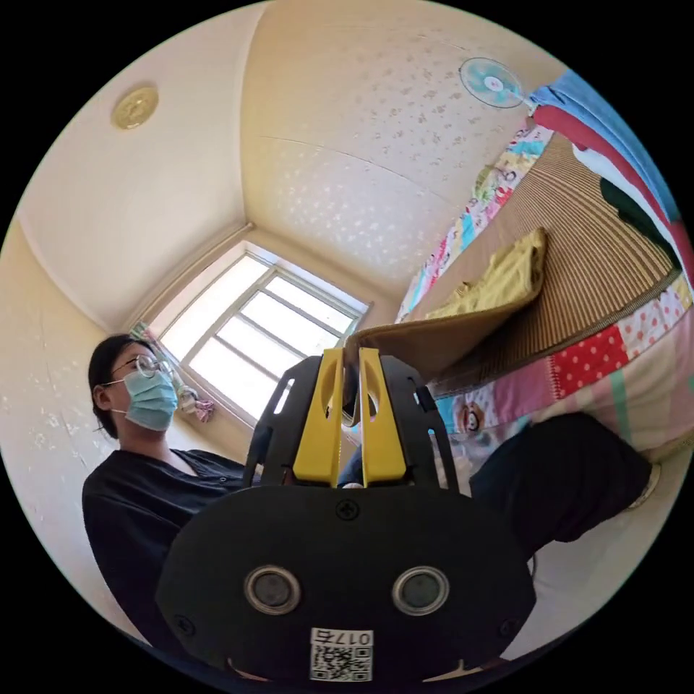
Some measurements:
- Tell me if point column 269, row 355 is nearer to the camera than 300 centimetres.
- yes
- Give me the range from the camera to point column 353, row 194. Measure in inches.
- 55.3 inches
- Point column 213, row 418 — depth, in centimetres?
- 143.1 centimetres
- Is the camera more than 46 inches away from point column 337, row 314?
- yes
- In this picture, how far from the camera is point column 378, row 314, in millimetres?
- 2091 millimetres
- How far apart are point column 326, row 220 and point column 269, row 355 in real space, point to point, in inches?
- 57.1 inches
